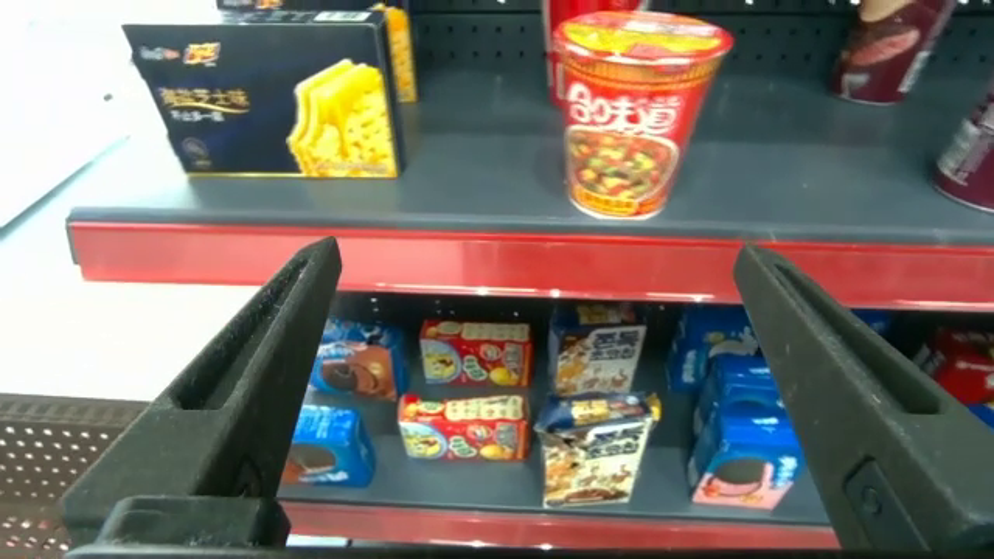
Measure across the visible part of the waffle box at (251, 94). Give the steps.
Actual size ≈ 14.9 cm
Opposite edges: (151, 94), (395, 94)
Size in the image = 395 - 151 = 244 px
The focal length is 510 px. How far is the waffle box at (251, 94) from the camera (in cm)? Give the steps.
Distance = focal length · actual size / size in the image = 510 · 14.9 / 244 = 31.1 cm
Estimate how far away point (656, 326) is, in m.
0.702
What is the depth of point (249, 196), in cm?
32.2
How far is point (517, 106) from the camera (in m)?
0.436
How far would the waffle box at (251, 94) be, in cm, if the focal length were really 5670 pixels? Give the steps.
Distance = focal length · actual size / size in the image = 5670 · 14.9 / 244 = 346.2 cm
